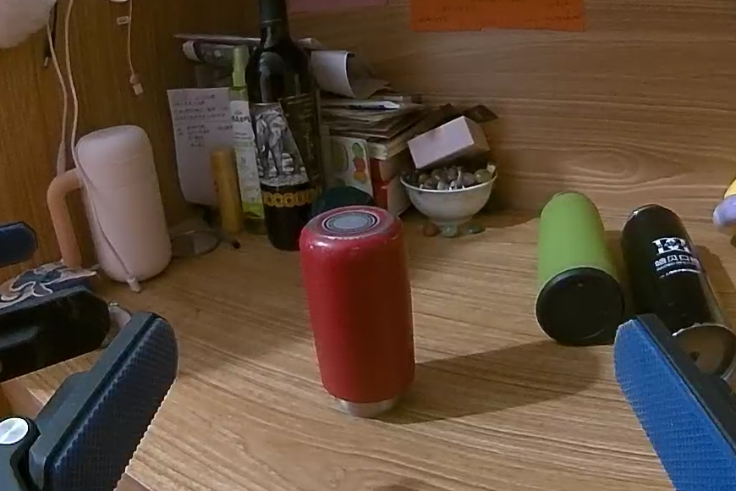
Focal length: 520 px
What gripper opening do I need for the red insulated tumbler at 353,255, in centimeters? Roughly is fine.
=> ~6 cm.
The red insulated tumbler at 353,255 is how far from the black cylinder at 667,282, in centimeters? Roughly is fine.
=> ~22 cm.
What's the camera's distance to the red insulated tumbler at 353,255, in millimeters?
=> ~266 mm.
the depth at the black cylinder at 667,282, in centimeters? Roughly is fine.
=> ~32 cm.
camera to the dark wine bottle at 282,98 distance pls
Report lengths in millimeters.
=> ~504 mm.
